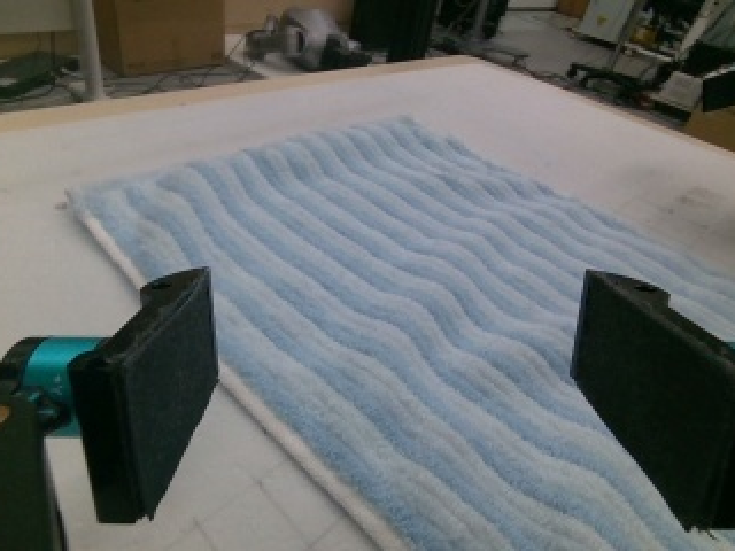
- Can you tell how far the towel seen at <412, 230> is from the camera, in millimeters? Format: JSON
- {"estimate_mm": 271}
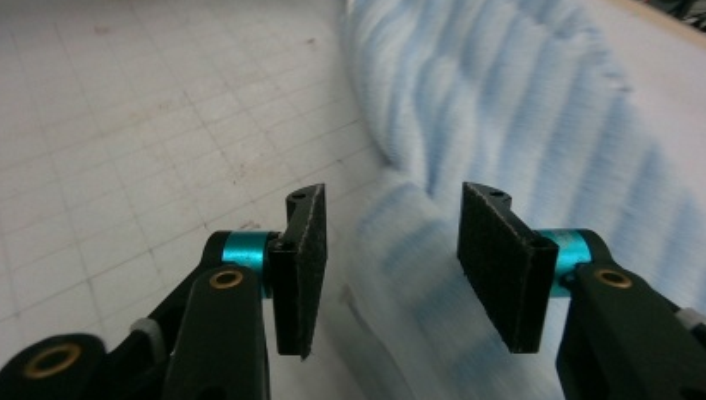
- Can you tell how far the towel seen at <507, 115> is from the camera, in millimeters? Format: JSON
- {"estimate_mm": 217}
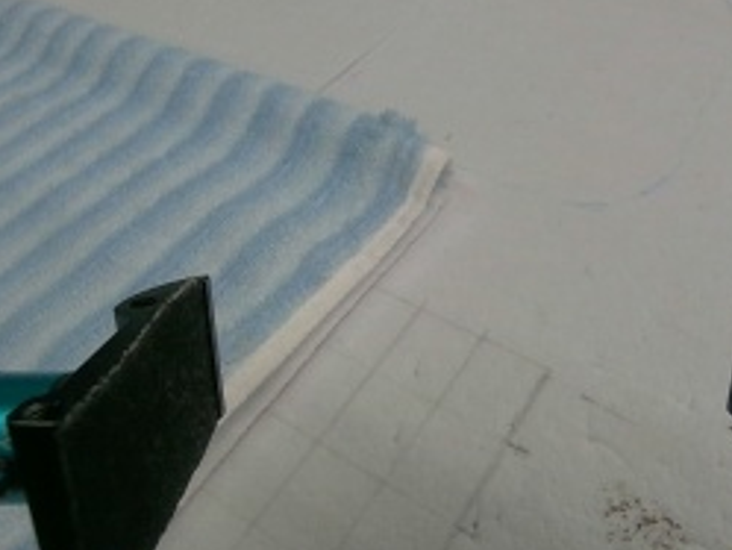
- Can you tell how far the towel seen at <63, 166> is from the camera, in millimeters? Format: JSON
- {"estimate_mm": 237}
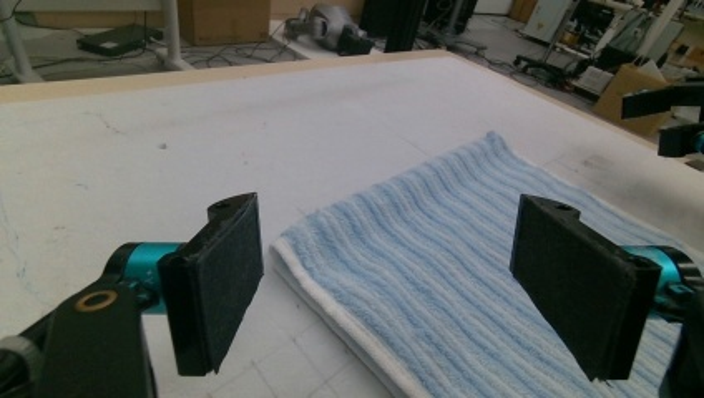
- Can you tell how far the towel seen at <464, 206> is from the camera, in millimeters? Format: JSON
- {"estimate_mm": 272}
